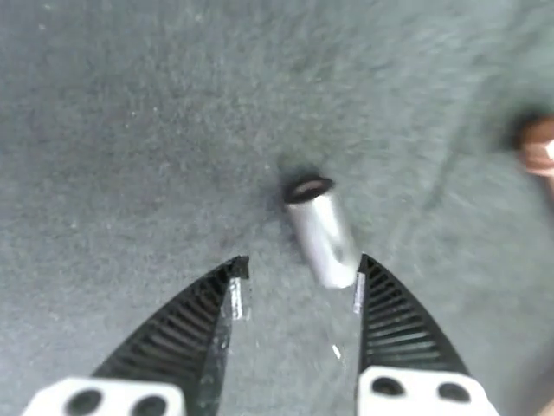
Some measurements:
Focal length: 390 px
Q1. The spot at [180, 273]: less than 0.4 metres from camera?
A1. Yes.

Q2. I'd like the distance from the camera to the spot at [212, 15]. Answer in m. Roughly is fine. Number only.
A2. 0.12

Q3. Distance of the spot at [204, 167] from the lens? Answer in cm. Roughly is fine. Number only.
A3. 14

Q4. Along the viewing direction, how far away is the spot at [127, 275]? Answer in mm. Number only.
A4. 158

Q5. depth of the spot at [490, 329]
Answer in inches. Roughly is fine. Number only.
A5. 8

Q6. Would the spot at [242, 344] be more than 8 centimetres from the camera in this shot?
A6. Yes.

